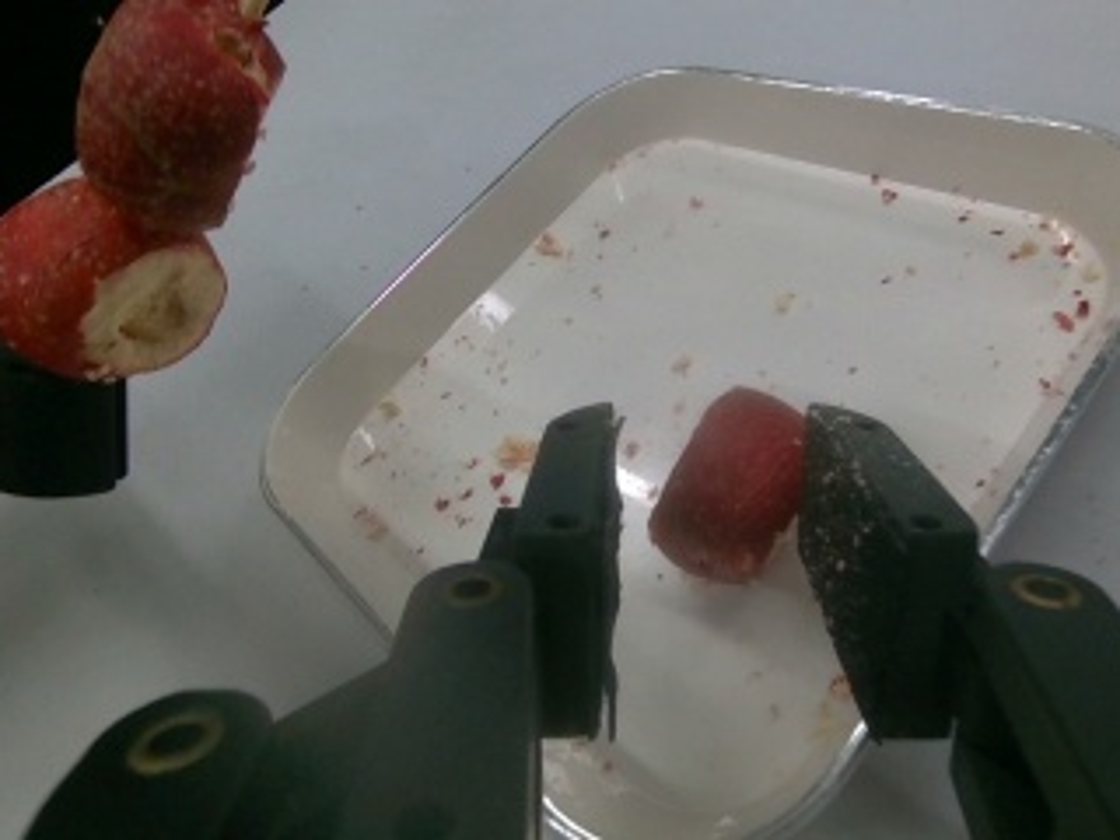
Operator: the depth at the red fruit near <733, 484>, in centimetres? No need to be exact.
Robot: Depth: 10 cm.
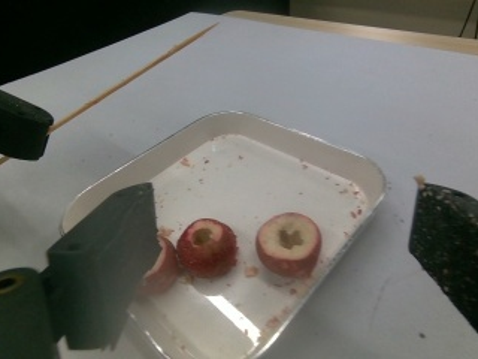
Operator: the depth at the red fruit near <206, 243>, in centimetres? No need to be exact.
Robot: Depth: 16 cm.
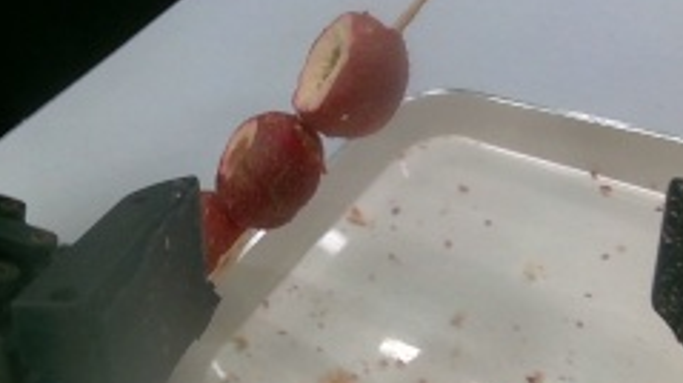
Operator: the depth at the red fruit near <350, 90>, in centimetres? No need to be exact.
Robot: Depth: 14 cm.
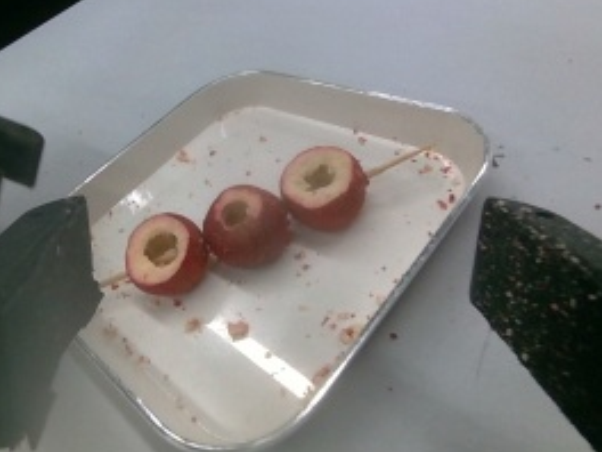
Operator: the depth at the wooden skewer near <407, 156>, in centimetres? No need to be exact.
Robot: Depth: 20 cm.
